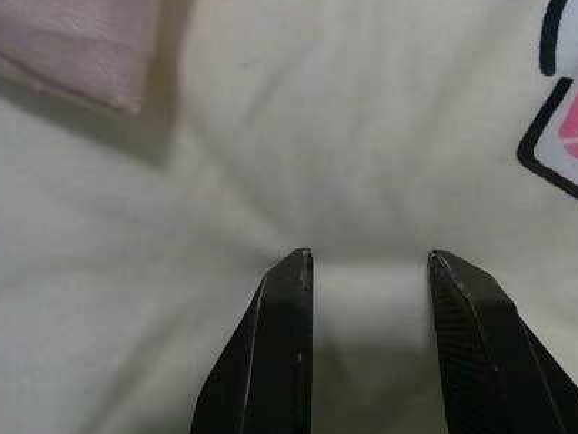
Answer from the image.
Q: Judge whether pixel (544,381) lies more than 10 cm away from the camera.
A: No
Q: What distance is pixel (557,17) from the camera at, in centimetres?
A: Roughly 10.5 cm.
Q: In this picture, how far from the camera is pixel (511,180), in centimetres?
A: That's 10.6 cm.
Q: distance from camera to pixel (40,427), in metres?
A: Its depth is about 0.108 m.
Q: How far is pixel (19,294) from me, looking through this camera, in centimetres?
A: Around 10.8 cm.
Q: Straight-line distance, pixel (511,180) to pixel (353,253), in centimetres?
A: The distance is about 3.3 cm.
